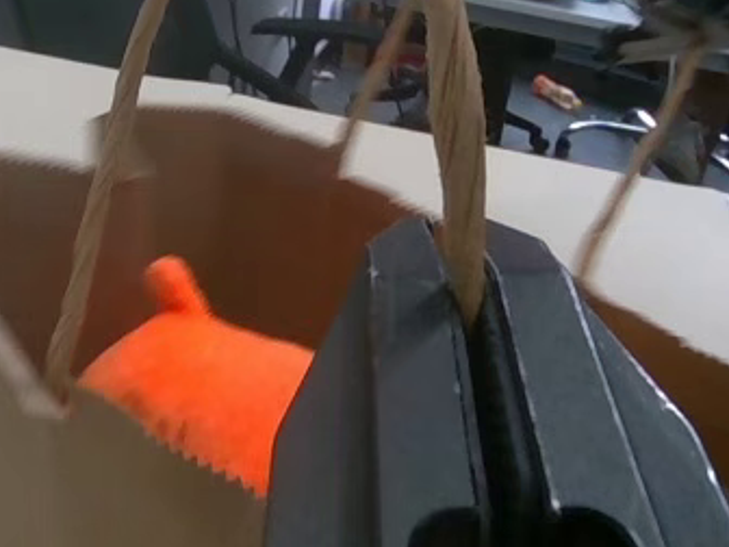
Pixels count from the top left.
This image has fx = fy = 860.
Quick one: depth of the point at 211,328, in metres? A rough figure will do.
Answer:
0.26
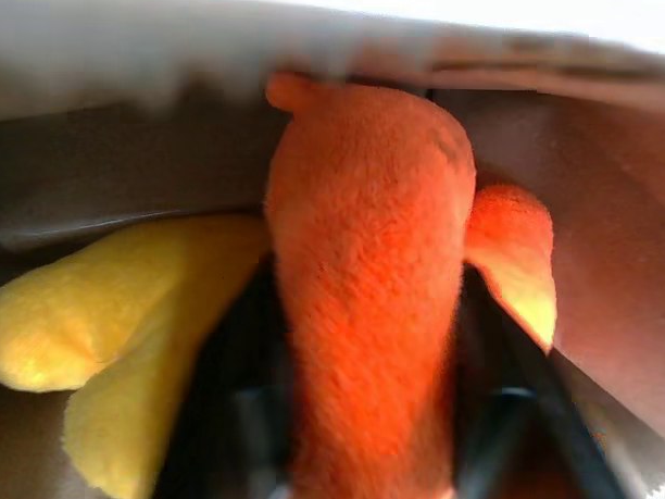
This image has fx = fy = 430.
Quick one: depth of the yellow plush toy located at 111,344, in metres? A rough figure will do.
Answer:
0.10
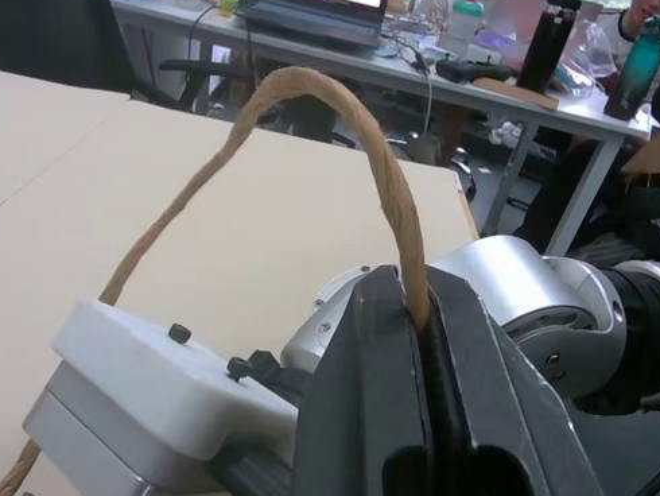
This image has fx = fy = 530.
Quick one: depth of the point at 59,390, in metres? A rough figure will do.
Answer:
0.13
